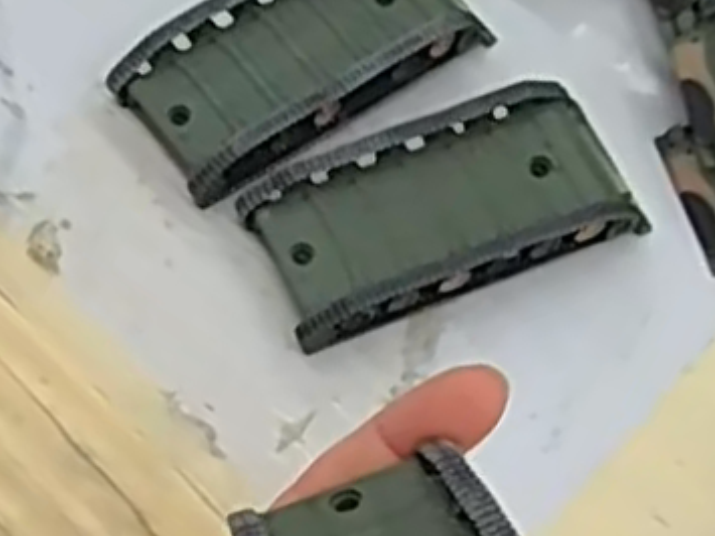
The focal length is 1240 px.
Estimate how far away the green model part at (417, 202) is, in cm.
31.3
